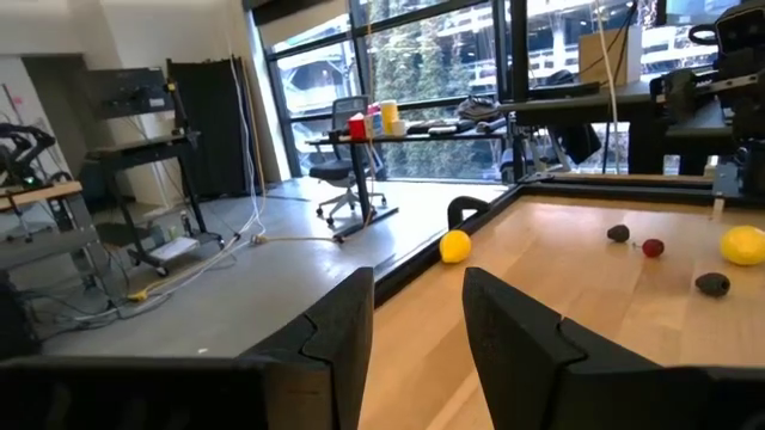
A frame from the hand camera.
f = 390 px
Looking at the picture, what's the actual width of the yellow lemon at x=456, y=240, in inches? It measures about 1.6 in.
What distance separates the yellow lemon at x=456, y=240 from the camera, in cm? Looks like 52.3 cm.
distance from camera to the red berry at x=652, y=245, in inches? 18.6 in, roughly.
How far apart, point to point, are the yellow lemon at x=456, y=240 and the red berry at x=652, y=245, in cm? Estimated: 23.9 cm.
